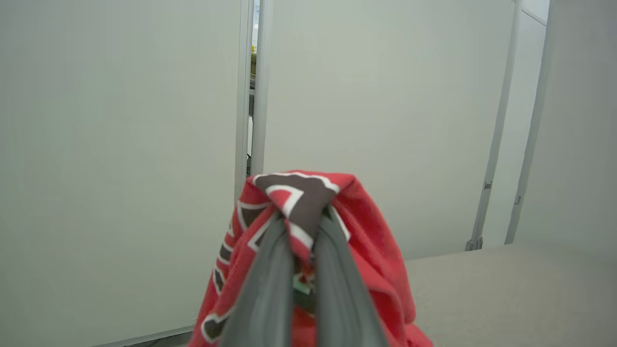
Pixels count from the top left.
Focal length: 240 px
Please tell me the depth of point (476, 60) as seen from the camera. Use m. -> Around 0.901 metres.
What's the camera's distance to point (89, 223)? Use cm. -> Point (89, 223) sits about 51.9 centimetres away.
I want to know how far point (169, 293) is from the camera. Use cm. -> 62.6 centimetres.
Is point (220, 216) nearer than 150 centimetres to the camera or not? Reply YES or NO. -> YES
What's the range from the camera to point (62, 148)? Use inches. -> I'd estimate 18.7 inches.
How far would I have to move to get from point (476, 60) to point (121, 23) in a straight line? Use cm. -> That's roughly 114.5 centimetres.
